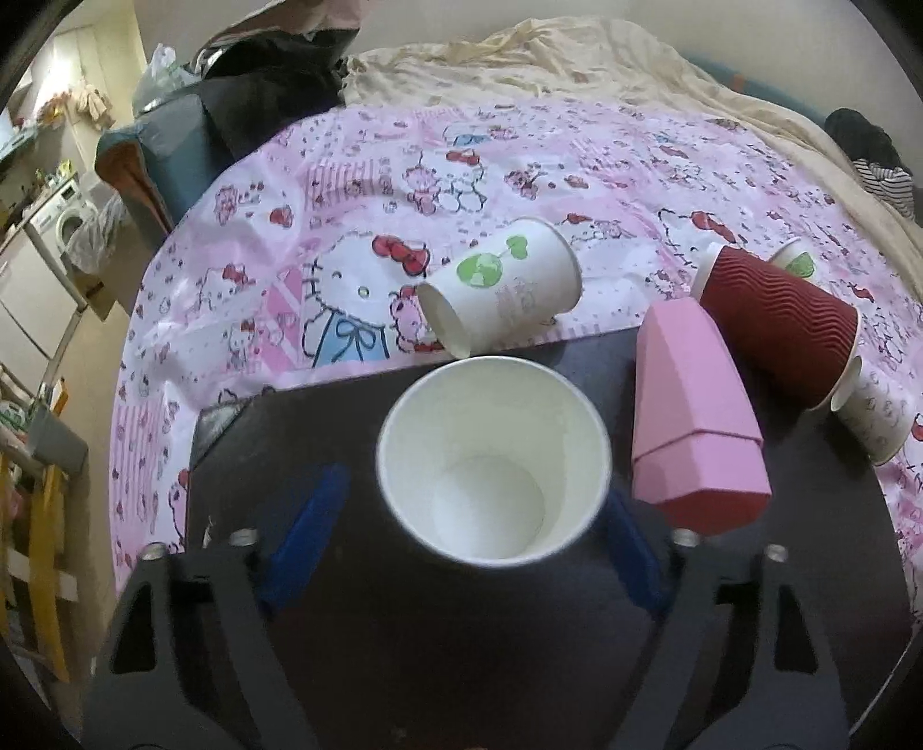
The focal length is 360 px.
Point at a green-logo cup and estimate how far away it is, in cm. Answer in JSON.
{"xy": [507, 289], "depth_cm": 18.4}
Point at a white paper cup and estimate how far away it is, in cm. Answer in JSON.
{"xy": [490, 461], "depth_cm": 14.6}
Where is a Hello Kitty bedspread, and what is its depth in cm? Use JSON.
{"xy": [519, 173], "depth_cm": 35.8}
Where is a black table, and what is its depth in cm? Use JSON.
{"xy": [439, 651], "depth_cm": 12.0}
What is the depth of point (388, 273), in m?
0.256
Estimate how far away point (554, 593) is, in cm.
13.4
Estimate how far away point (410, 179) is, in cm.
34.4
